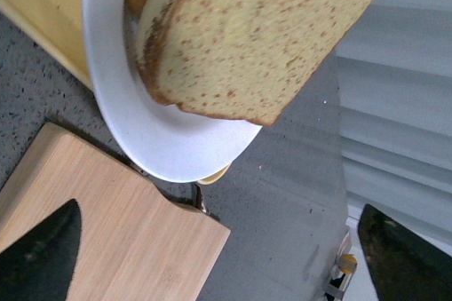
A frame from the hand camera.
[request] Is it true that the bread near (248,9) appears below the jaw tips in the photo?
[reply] No.
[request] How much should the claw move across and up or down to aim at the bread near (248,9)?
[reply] Lining the jaws up with the bread near (248,9) requires a translation of 1.6 cm to the right and 4.4 cm up.
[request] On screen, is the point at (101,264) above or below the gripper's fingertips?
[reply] The point at (101,264) appears below the gripper's fingertips in the picture.
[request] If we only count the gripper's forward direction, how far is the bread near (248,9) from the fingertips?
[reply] The approach-axis offset between the TCP and the bread near (248,9) is 7.9 cm.
